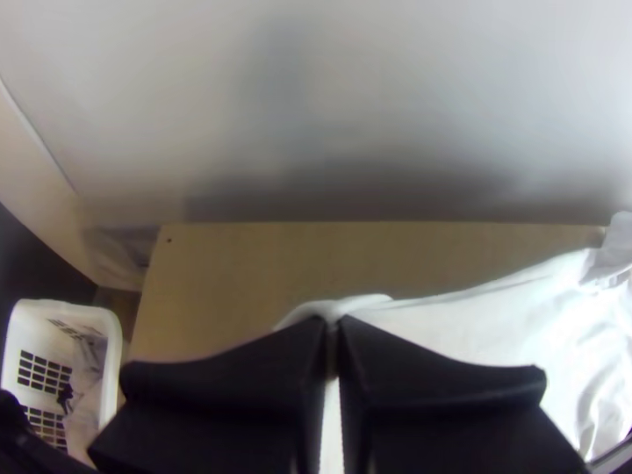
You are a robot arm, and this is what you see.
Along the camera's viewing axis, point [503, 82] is 30.8 cm out.
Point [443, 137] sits 40.3 cm from the camera.
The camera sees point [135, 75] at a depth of 33.4 cm.
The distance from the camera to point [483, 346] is 27.2 cm.
